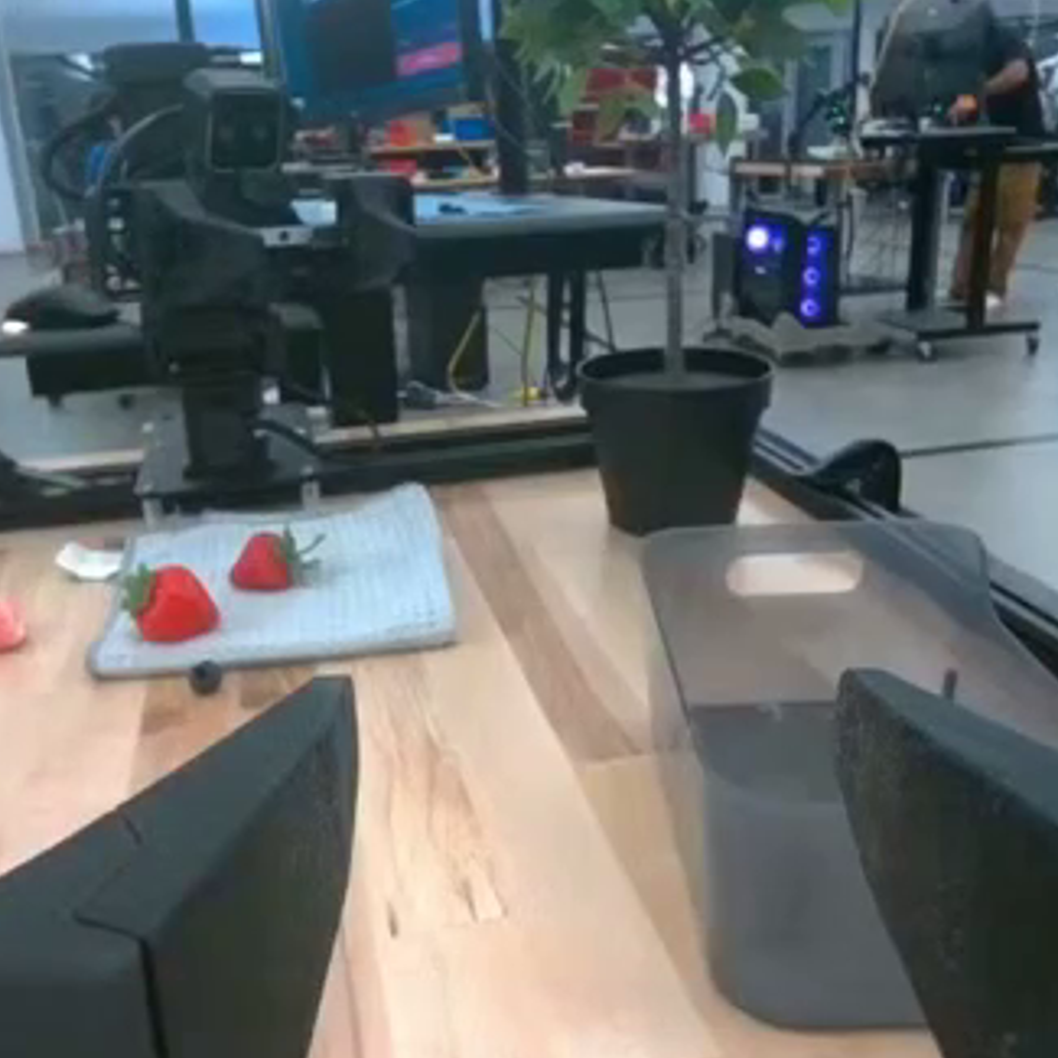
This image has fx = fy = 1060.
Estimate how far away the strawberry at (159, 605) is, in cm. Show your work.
True span ≈ 4.3 cm
Edge pixels: (125, 605), (213, 605)
Span in pixels = 213 - 125 = 88 px
Distance from the camera = focal length · true span / span in pixels = 1060 · 4.3 / 88 = 51.8 cm
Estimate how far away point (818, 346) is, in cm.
460.9
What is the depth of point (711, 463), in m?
0.627
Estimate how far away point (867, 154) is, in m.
4.482
